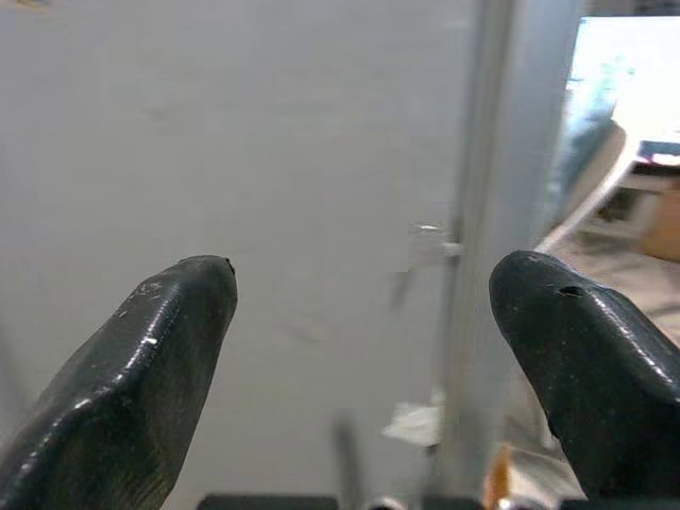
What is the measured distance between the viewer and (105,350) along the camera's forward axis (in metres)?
0.062

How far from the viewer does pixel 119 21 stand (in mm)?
233

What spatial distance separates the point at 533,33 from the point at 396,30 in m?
0.059

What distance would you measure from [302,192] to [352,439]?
19.7 centimetres

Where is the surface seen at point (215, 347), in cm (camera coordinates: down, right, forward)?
(2.0, -2.6, 9.0)

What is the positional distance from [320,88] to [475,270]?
12.8 centimetres

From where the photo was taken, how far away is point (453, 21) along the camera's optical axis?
188 mm

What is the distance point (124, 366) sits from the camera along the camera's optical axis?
0.198 ft

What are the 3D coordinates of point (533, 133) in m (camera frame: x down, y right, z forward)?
(-0.056, 0.090, 0.200)

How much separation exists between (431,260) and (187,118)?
16.2cm

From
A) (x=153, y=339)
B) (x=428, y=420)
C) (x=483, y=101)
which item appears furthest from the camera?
(x=428, y=420)

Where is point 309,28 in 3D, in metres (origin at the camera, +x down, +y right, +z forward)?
(-0.109, -0.015, 0.206)

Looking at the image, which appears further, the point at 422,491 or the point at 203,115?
the point at 422,491

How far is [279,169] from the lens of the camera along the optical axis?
245 millimetres

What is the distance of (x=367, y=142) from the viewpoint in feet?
0.733

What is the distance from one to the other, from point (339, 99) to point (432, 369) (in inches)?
6.90

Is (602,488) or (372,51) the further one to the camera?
(372,51)

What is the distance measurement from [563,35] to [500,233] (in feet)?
0.309

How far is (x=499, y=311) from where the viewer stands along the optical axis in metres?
0.099

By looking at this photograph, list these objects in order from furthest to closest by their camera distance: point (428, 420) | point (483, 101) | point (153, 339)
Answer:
1. point (428, 420)
2. point (483, 101)
3. point (153, 339)

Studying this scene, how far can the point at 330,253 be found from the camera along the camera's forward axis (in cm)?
25.9

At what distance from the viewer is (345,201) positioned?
0.241 meters
